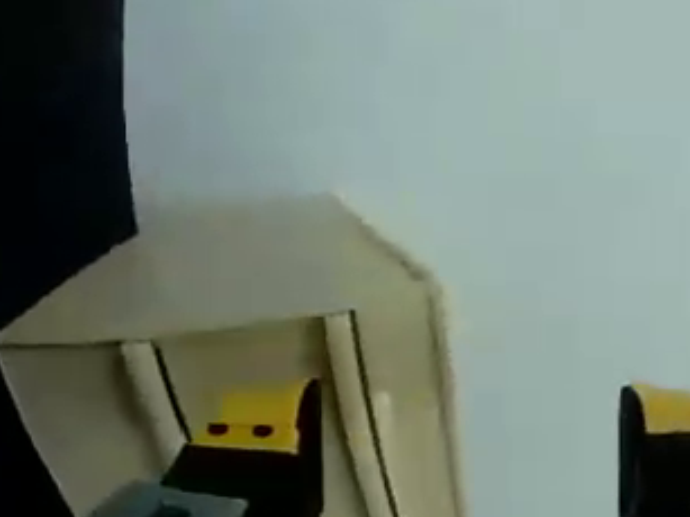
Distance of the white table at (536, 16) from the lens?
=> 319 millimetres
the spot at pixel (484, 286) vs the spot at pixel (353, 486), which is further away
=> the spot at pixel (484, 286)
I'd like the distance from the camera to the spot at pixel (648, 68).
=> 346 millimetres
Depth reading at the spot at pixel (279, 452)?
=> 91 millimetres
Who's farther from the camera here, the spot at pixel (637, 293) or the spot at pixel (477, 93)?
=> the spot at pixel (637, 293)
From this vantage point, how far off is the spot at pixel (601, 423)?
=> 441 millimetres
